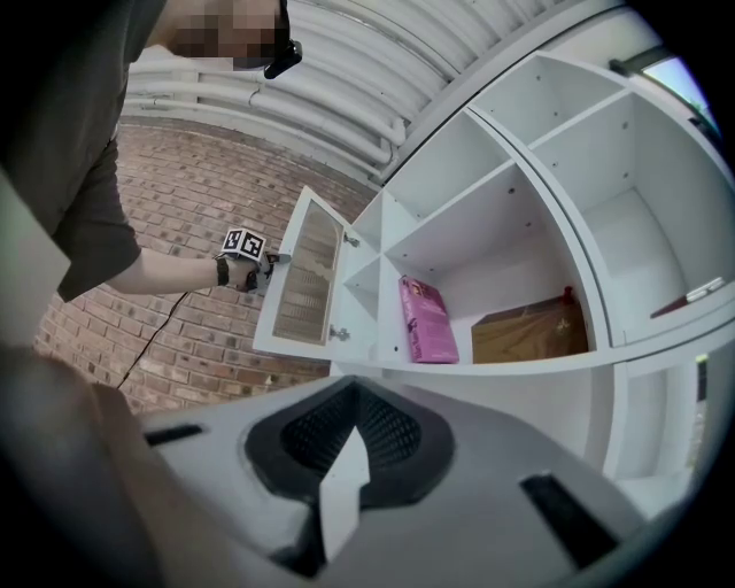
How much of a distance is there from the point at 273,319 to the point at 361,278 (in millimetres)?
348

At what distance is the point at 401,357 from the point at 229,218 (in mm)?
921

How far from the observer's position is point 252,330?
0.622m

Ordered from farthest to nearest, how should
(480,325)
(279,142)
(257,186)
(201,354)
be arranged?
(279,142) → (257,186) → (201,354) → (480,325)

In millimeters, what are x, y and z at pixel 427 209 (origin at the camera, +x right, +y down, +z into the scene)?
(298, -364, 680)

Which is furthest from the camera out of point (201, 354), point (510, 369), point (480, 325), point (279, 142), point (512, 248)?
point (279, 142)

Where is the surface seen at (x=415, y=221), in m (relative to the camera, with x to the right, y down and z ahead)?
(0.232, -0.300, 0.667)

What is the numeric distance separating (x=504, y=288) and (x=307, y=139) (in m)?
1.327

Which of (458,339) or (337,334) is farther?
(337,334)

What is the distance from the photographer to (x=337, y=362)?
0.620 m

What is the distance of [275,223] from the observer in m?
0.788

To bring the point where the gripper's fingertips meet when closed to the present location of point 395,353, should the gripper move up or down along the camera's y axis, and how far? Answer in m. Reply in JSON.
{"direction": "down", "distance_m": 0.101}

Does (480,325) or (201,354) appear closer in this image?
(480,325)

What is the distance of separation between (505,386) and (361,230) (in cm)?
84.5

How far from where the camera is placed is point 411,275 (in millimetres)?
534

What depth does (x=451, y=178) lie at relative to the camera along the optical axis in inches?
20.70

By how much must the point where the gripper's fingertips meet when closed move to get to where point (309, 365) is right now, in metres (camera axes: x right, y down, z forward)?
(-0.207, 0.259, 0.595)

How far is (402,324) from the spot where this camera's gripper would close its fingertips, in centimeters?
37.8

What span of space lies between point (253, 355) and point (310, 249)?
1.537ft

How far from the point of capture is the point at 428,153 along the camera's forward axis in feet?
1.508

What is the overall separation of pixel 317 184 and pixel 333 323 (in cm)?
90.8

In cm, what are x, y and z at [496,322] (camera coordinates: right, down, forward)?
(24.5, 5.1, 25.9)

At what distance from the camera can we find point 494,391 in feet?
1.124

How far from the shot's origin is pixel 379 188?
4.379 feet

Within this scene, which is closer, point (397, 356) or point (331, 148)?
point (397, 356)

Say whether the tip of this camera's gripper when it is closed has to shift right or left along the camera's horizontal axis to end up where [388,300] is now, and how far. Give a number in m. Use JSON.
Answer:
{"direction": "right", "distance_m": 0.088}

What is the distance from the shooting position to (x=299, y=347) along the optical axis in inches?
21.08
